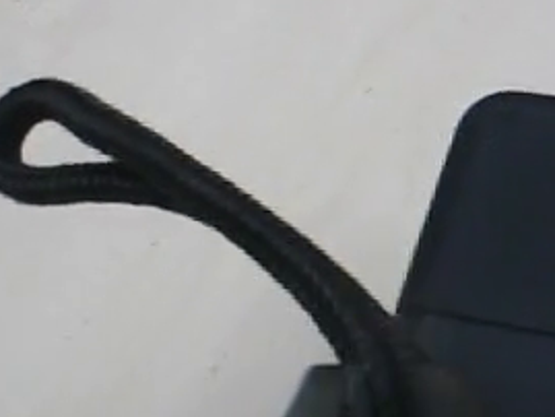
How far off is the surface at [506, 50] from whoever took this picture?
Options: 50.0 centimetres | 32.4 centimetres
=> 32.4 centimetres
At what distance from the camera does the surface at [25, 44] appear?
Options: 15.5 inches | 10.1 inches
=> 15.5 inches
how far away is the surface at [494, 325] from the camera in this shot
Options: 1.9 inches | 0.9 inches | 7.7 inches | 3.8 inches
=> 7.7 inches
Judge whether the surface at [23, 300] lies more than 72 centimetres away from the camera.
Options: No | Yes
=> No
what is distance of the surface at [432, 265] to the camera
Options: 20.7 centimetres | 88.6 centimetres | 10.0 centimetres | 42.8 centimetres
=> 20.7 centimetres
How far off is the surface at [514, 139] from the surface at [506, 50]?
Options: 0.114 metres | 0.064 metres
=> 0.114 metres
